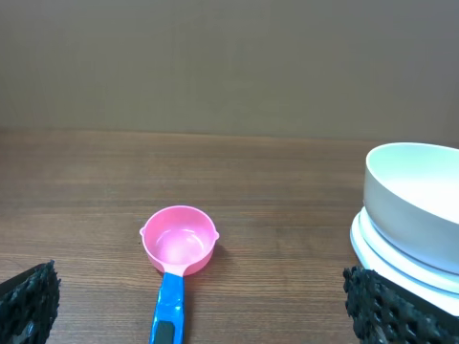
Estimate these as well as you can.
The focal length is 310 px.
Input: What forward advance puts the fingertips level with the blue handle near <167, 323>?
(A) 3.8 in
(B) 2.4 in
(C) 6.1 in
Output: A
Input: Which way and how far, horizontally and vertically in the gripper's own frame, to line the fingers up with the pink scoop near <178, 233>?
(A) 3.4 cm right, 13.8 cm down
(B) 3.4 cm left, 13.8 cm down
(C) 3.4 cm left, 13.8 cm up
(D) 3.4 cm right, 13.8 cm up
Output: B
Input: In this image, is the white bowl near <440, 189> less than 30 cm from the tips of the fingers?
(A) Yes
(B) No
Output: B
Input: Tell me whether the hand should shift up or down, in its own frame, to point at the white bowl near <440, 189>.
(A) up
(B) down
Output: B
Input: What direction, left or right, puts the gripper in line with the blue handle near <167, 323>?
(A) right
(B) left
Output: B
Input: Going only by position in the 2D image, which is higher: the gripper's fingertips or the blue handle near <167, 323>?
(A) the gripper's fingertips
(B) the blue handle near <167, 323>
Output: A
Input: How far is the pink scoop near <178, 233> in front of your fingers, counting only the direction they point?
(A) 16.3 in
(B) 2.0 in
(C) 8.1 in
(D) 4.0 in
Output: C
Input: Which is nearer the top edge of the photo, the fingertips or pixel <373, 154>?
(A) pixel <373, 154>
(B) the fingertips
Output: A
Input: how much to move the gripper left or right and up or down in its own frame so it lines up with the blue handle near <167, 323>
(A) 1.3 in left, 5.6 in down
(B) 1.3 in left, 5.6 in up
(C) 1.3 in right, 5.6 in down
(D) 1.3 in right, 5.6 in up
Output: A
